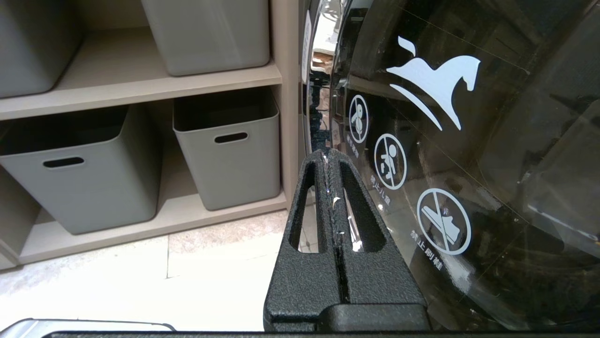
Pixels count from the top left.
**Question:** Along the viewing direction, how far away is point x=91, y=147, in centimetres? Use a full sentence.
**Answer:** Point x=91, y=147 appears at a camera distance of 66.3 cm.

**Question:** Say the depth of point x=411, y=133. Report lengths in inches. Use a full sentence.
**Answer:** In this image, the depth of point x=411, y=133 is roughly 9.7 in.

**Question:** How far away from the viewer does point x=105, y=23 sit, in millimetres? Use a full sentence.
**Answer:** The distance from the camera to point x=105, y=23 is 868 mm.

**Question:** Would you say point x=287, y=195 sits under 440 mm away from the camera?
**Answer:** nope

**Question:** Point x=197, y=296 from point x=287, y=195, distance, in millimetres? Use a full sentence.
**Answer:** Point x=197, y=296 and point x=287, y=195 sit about 350 mm from each other.

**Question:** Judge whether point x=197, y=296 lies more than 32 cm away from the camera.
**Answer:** yep

